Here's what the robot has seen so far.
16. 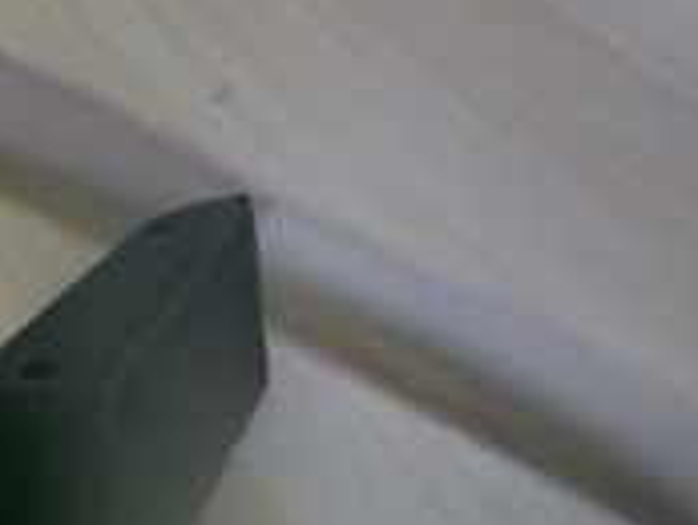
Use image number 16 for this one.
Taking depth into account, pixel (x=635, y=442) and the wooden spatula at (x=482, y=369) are 30 mm apart.
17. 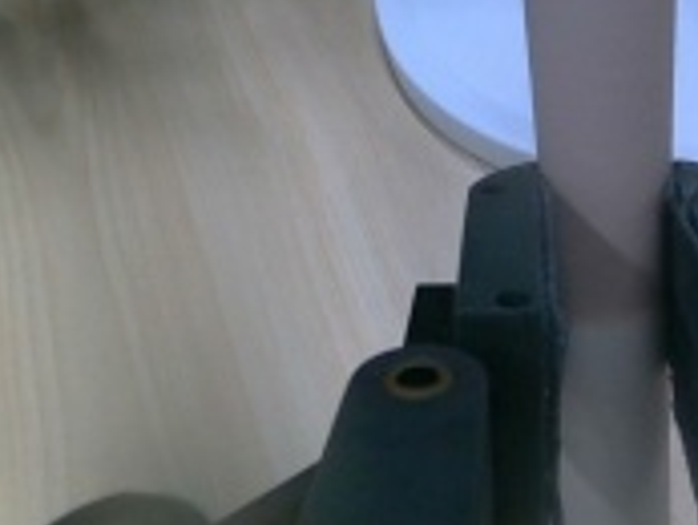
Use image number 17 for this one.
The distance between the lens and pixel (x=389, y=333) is 229 mm.
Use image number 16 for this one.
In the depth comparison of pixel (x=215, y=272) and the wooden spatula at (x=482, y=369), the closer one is pixel (x=215, y=272).
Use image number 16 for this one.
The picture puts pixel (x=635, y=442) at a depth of 145 mm.
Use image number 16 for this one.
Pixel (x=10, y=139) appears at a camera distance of 213 mm.
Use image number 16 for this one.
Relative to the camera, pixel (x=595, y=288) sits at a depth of 162 mm.
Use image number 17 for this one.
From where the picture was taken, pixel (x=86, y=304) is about 268 mm away.
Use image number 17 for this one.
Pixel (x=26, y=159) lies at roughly 314 mm from the camera.
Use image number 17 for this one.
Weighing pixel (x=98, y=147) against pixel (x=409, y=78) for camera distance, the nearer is pixel (x=409, y=78).
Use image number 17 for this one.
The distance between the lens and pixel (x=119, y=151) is 302 mm.
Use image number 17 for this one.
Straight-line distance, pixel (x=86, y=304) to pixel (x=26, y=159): 73 mm.
